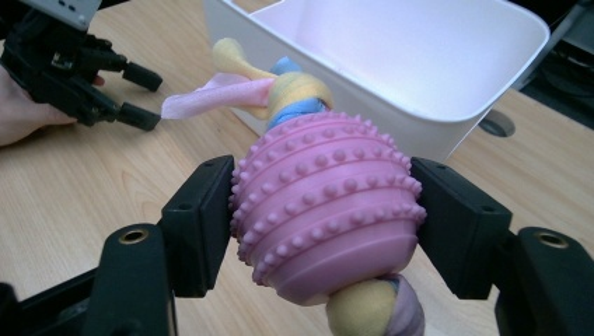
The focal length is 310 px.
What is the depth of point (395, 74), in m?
0.36
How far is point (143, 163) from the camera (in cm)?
31.6
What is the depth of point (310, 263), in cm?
7.1
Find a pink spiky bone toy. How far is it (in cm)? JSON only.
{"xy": [328, 216], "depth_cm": 7.2}
